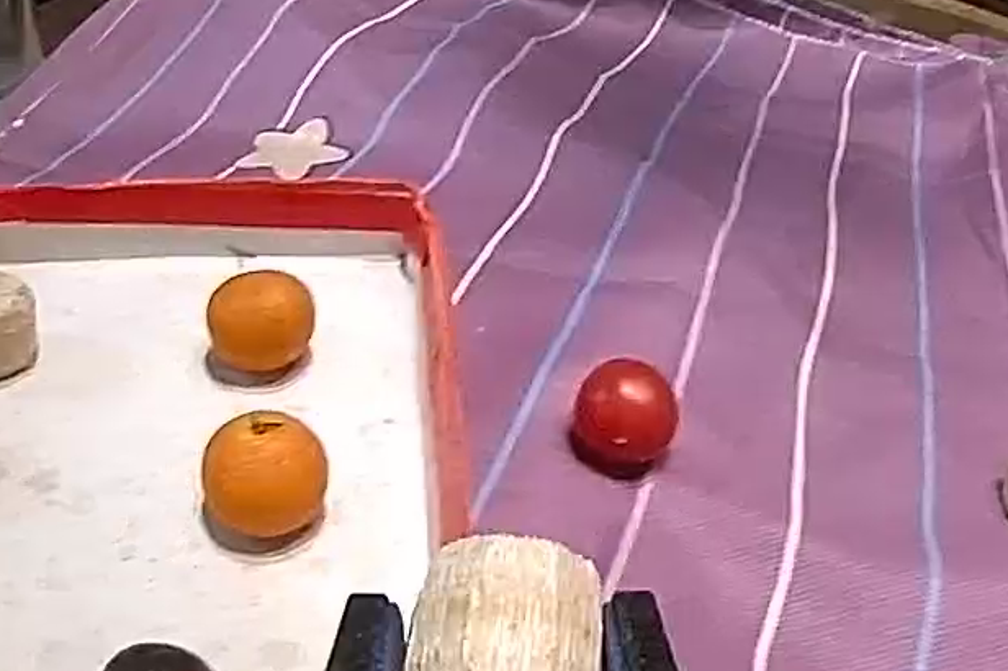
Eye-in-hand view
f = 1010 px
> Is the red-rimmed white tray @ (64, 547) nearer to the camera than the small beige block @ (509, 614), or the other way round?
small beige block
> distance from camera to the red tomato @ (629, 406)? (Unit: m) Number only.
0.287
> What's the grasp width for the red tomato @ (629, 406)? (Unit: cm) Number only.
3.0
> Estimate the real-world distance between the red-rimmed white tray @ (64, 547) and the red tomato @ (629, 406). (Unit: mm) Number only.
164
